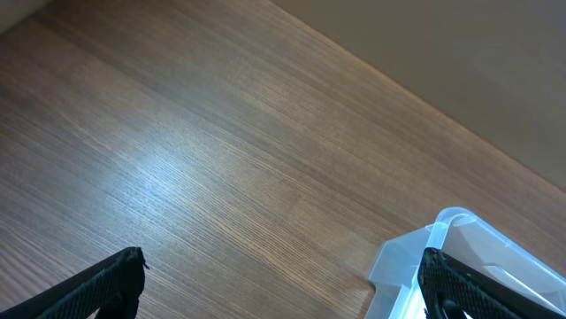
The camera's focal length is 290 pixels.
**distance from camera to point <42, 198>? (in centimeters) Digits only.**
33.3

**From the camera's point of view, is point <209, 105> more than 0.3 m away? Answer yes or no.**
Yes

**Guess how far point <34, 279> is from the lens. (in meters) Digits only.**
0.306

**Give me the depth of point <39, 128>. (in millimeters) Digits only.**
360

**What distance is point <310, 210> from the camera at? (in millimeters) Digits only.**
394

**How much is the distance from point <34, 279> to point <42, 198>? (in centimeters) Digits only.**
8.9

